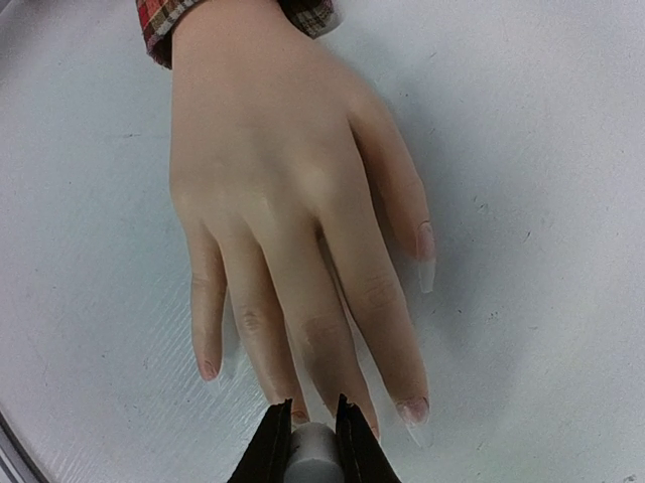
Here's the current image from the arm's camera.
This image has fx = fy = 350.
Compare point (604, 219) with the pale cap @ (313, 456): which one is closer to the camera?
I'd say the pale cap @ (313, 456).

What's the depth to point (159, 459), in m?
0.132 m or so.

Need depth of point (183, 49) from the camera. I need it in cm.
11.8 cm, roughly.

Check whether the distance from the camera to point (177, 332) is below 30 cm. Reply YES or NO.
YES

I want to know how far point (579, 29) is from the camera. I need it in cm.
Somewhere near 13.3 cm.

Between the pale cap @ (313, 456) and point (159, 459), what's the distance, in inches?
About 4.5 in.

